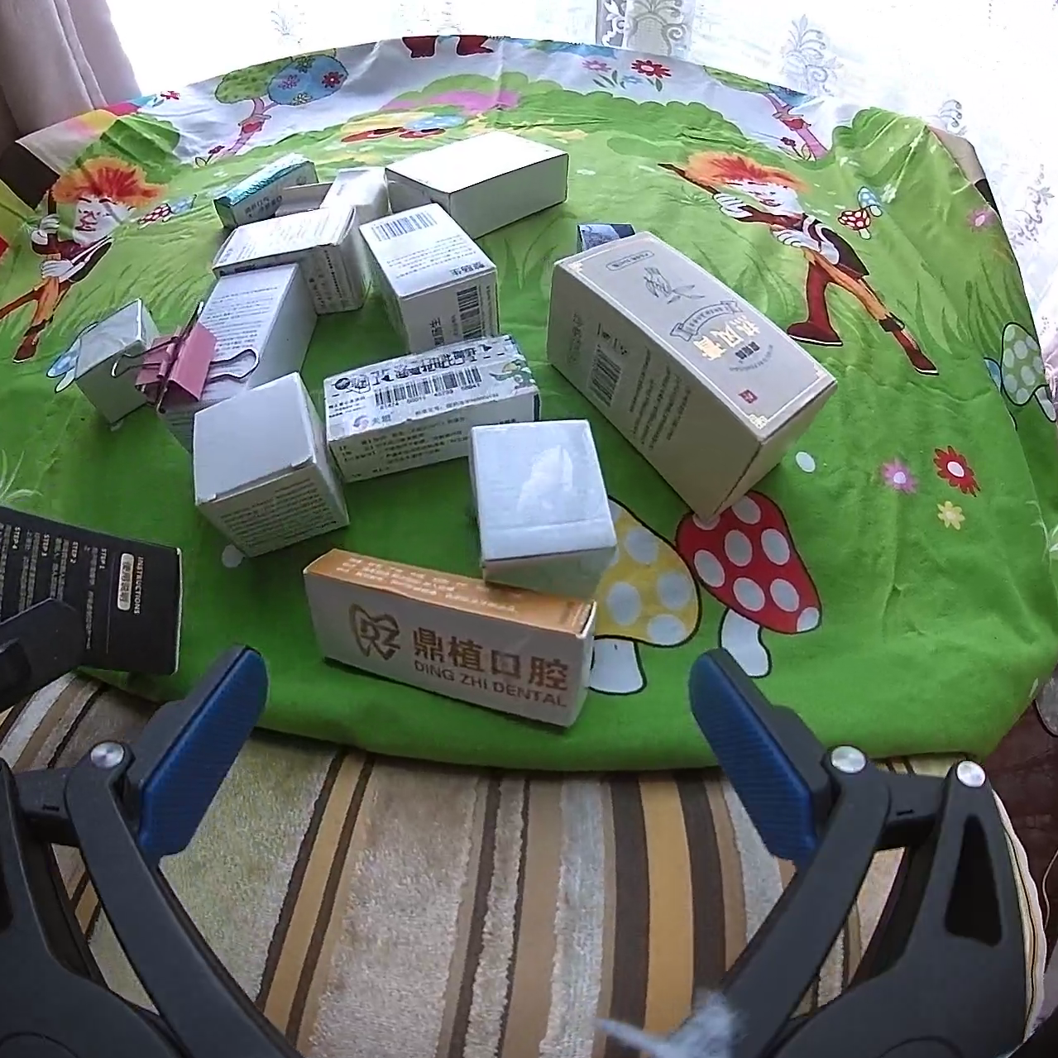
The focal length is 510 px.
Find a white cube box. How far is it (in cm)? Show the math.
Position in the image: (541, 498)
Endpoints: (477, 519), (607, 504)
Apparent span = sqrt((607 - 477)^2 + (519 - 504)^2) = 131 px
Real span ≈ 3.3 cm
Distance from the camera = focal length * real span / apparent span = 510 * 3.3 / 131 = 12.8 cm
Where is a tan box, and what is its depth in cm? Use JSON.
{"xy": [500, 648], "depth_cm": 11.6}
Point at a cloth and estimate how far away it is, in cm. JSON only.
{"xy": [876, 495], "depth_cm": 16.9}
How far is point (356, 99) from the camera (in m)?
0.424
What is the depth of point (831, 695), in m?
0.121
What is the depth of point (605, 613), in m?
0.156
